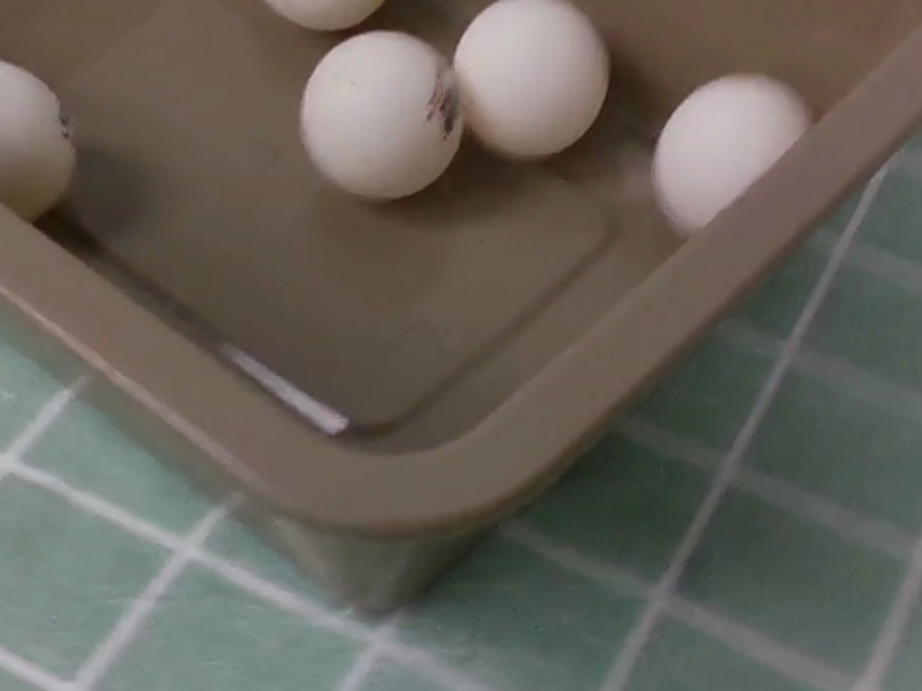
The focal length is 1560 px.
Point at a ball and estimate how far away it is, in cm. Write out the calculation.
Position in the image: (381, 100)
Endpoints: (381, 31), (381, 199)
Apparent span = 199 - 31 = 168 px
Actual span: about 4.1 cm
Distance from the camera = focal length * actual span / apparent span = 1560 * 4.1 / 168 = 38.1 cm
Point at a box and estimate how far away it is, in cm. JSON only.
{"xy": [373, 359], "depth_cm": 38.6}
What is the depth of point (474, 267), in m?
0.409
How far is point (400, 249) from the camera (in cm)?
41.0
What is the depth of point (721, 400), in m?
0.391
